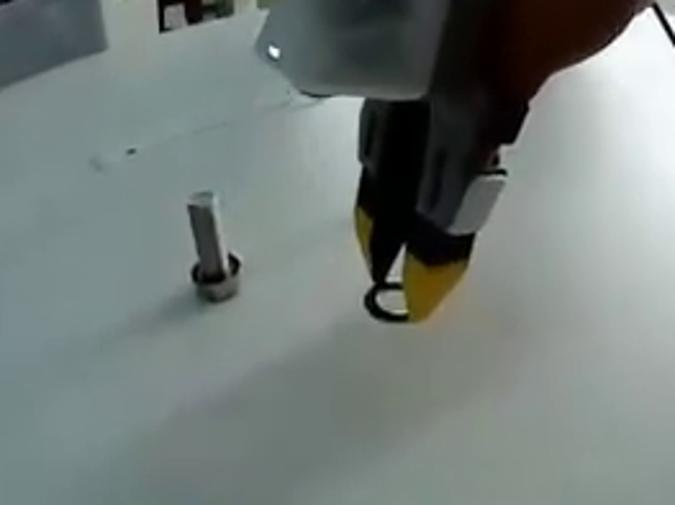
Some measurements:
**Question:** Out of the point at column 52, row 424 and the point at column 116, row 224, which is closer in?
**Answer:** Looks like the point at column 52, row 424.

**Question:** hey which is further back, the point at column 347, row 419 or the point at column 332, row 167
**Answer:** The point at column 332, row 167 is further away.

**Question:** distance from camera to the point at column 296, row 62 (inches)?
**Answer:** That's 7.4 inches.

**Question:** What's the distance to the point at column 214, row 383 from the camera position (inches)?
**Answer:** Its depth is about 11.5 inches.

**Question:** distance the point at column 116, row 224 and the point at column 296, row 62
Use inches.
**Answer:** I get 12.1 inches.

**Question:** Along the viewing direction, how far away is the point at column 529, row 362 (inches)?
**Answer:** I'd estimate 11.3 inches.

